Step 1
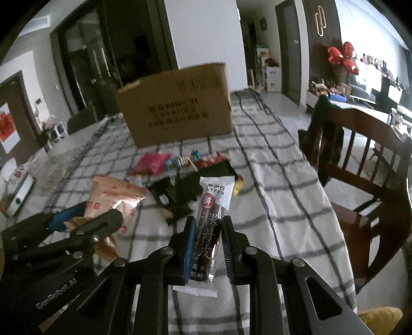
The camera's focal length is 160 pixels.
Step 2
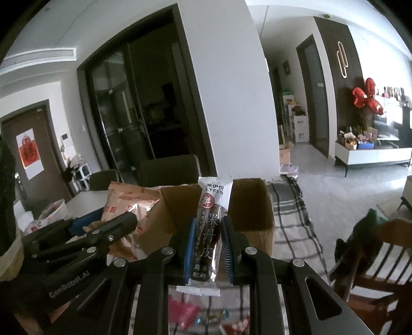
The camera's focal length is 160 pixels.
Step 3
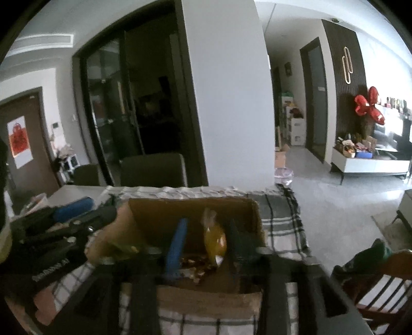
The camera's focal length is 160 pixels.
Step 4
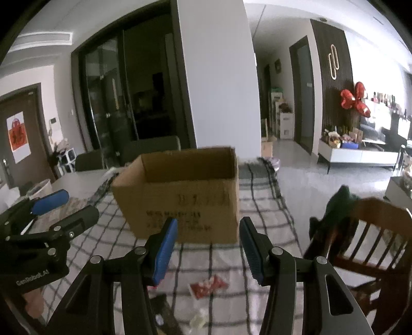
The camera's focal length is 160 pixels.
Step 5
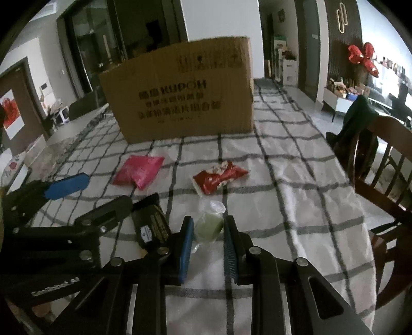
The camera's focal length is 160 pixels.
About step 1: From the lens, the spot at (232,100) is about 51.8 centimeters away.
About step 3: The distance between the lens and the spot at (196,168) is 152.1 centimeters.
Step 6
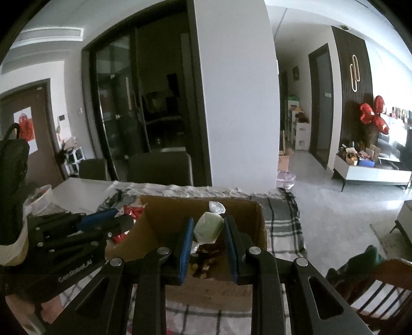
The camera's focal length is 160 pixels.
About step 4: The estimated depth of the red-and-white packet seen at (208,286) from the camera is 20.5 centimeters.
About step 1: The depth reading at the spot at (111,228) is 10.3 centimeters.
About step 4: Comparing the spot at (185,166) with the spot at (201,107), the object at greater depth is the spot at (201,107).
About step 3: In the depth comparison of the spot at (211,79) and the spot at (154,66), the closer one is the spot at (211,79).
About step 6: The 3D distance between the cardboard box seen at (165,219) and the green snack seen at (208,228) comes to 22.1 centimeters.
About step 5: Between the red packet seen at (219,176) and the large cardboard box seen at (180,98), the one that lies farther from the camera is the large cardboard box.
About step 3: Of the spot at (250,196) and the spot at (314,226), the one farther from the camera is the spot at (314,226).
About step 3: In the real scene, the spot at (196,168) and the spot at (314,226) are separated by 123.5 centimeters, point to point.
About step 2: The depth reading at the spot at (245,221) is 35.4 centimeters.
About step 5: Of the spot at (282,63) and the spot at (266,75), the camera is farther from the spot at (282,63).
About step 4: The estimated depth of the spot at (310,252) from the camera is 30.7 centimeters.
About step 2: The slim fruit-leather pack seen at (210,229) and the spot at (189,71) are 137.0 centimeters apart.
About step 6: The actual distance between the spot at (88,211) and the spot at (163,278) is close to 66.3 centimeters.
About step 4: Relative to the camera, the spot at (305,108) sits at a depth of 238.6 centimeters.
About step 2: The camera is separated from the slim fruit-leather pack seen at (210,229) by 10.8 centimeters.
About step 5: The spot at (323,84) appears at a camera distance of 157.7 centimeters.
